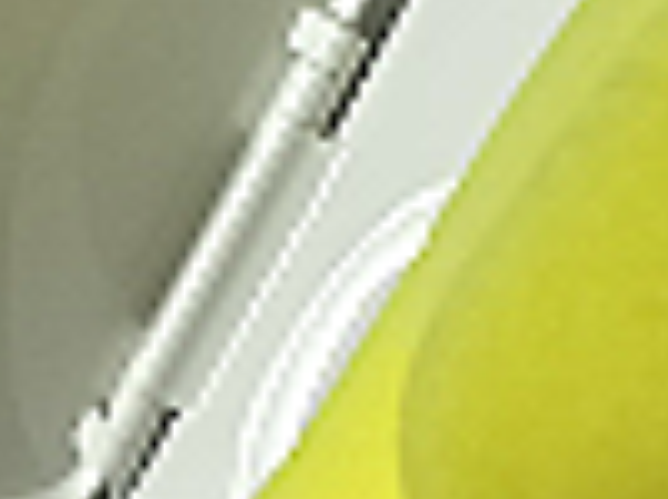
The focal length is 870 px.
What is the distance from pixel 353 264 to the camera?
0.337 metres

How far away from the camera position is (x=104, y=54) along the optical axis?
327 millimetres

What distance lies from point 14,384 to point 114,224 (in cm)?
7.7

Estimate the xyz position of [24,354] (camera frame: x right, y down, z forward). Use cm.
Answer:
(-12.2, 4.1, 36.6)

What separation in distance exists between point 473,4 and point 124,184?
0.501 ft

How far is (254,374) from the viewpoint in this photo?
358 millimetres

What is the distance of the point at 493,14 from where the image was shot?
0.996 feet

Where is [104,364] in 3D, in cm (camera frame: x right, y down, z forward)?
(-9.5, 4.7, 38.1)

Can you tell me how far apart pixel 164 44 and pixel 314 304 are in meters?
0.115

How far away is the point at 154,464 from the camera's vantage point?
38.6cm

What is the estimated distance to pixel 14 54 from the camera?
31.6 centimetres

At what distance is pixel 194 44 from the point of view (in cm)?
33.5

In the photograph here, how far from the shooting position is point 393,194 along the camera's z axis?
1.074 ft

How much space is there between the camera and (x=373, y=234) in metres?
0.332

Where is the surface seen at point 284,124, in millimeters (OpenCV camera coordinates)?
(-19, -50, 346)

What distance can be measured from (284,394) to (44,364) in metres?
0.100

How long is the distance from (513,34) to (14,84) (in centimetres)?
17.9

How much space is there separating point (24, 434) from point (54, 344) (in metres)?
0.042
